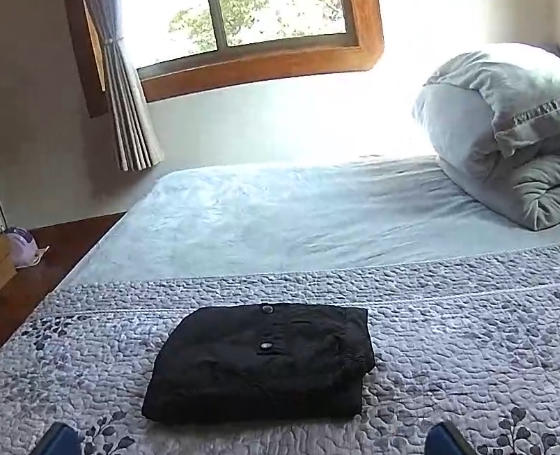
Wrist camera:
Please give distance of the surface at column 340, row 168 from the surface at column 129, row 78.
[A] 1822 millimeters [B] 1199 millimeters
B
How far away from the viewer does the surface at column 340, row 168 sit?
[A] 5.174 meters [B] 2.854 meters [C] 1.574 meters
C
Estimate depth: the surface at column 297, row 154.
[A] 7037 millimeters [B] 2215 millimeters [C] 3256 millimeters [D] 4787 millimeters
B
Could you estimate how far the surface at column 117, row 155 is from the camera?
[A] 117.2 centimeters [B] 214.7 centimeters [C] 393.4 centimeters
B
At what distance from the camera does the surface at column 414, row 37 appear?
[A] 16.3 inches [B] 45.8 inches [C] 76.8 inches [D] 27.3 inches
C
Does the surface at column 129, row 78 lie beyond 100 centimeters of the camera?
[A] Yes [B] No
A
